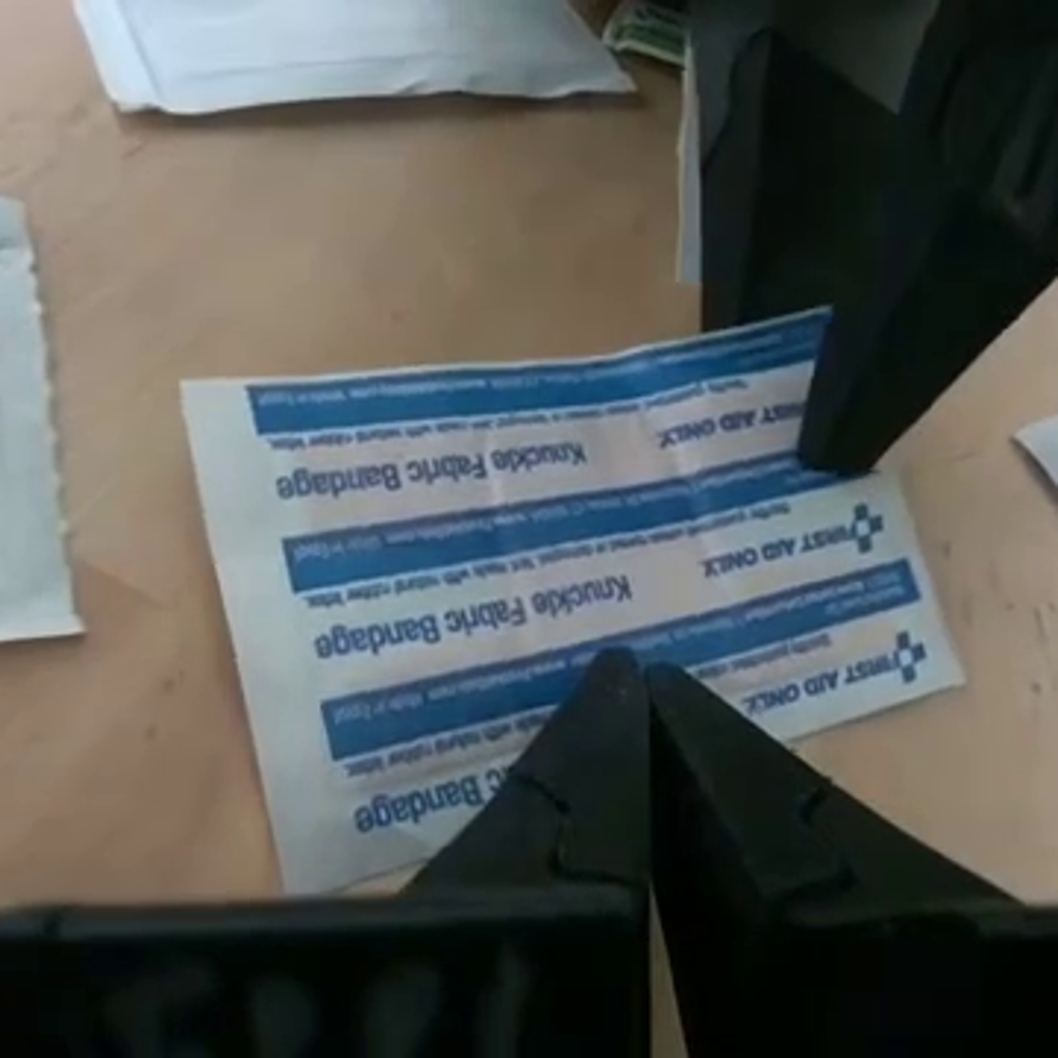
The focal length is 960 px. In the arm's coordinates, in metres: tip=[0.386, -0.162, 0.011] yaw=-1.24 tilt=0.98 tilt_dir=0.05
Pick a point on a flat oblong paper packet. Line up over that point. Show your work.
Flat oblong paper packet: pixel (556, 559)
Spot straight below the gripper: (645, 708)
Offset right in the image ≈ -0.012 m
Offset up in the image ≈ 0.018 m
Image right, in the arm's axes = (cos(yaw), sin(yaw)) = (cos(-1.24), sin(-1.24)) = (0.325, -0.946)
Image up, in the arm's axes = (-sin(yaw), cos(yaw)) = (0.946, 0.325)
Move = offset right * image right + offset up * image up = -0.012 * (0.325, -0.946) + 0.018 * (0.946, 0.325) = (0.013, 0.017) m
Target = tip + move = (0.386, -0.162) + (0.013, 0.017) = (0.399, -0.145) m
Distance to move = sqrt(0.013^2 + 0.017^2) = 0.021 m
Lined up before the move (within 0.02 m)? 0.021 >= 0.02, so no
